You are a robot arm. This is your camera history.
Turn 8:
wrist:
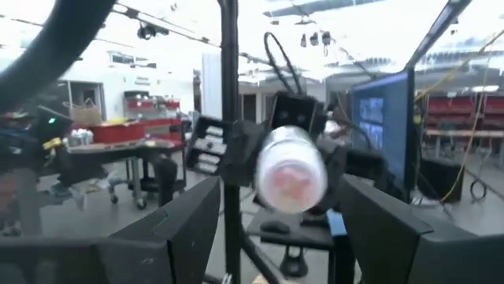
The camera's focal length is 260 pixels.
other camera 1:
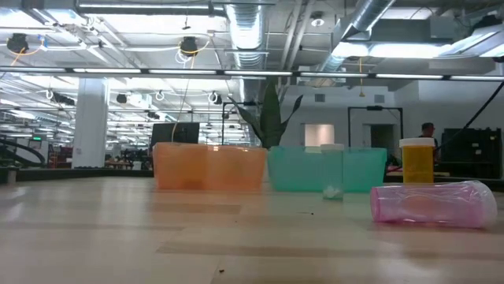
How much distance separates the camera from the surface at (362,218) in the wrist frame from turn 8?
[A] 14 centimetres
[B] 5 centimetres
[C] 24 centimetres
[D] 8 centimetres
D
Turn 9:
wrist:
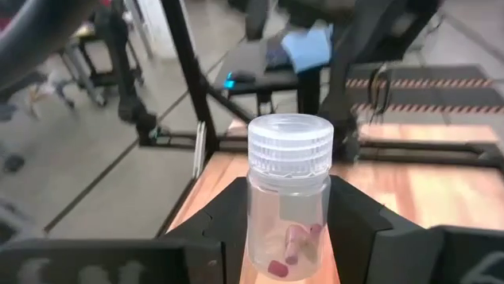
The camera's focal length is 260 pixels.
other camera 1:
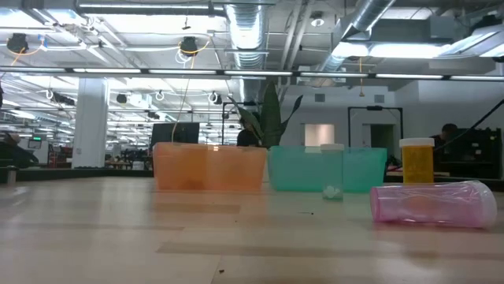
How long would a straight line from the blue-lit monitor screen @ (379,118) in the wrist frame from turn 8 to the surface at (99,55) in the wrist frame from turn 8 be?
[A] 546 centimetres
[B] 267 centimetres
A
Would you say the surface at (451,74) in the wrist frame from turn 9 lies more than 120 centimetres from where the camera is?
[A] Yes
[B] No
A
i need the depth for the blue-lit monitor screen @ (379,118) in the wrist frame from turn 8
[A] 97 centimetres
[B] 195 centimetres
A
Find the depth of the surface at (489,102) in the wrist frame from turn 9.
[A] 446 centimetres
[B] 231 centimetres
B
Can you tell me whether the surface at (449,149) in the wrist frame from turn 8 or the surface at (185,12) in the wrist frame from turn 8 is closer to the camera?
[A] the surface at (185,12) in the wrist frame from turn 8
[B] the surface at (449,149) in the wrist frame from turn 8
A
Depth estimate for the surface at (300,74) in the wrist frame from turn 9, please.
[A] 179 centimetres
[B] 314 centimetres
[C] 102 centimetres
C
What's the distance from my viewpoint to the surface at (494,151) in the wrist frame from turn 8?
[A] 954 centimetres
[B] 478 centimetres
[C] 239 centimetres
B
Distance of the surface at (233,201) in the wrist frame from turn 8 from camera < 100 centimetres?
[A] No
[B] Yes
B
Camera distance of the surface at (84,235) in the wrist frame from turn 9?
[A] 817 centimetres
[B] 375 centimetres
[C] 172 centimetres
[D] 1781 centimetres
C
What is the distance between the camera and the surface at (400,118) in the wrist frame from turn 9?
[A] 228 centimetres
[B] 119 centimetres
A
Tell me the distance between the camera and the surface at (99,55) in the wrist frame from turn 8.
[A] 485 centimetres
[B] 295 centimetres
A
